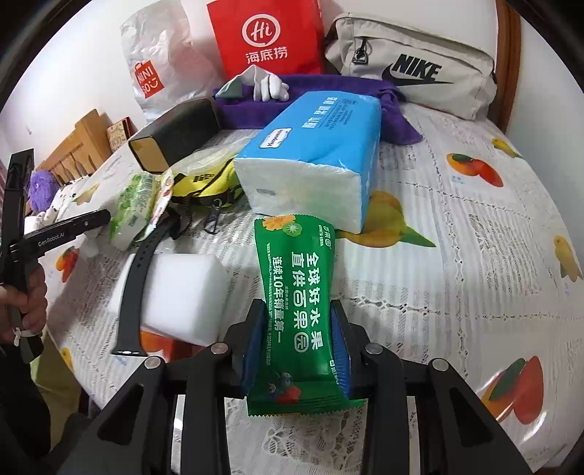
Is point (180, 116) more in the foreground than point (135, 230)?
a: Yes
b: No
b
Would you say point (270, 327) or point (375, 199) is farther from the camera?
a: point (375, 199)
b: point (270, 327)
a
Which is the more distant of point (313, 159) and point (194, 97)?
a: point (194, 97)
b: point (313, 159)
a
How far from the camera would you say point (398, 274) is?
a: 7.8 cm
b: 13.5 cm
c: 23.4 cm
b
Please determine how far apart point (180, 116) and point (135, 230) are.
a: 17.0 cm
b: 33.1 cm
a
